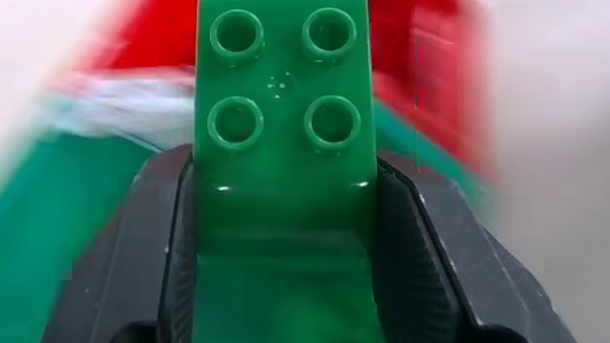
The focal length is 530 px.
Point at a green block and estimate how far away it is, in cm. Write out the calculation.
Location: (284, 146)
Opposite edges: (196, 111), (371, 103)
Span in pixels = √((371 − 196)² + (111 − 103)²) = 175 px
Actual span ≈ 2.9 cm
Depth = focal length × actual span / span in pixels = 530 × 2.9 / 175 = 8.8 cm
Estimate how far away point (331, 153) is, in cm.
8.5
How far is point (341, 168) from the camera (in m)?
0.085
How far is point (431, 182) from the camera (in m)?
0.075
